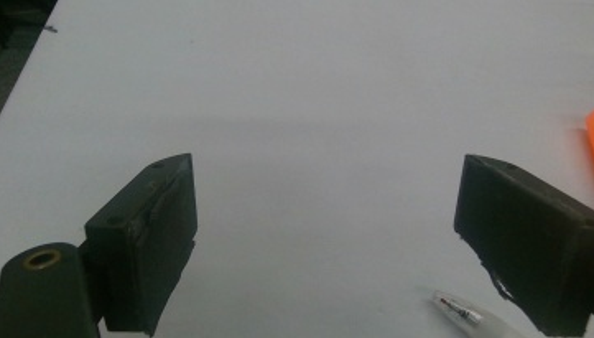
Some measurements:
- 3D distance between the surface at (486, 190) and the surface at (384, 294): 6.2 cm.
- the surface at (181, 86) distance from lens: 18.2 cm.
- viewer distance to the surface at (272, 299): 12.8 cm.
- distance from camera to the surface at (486, 190): 9.0 cm.
- the surface at (558, 56) distance from the surface at (272, 299): 24.9 cm.
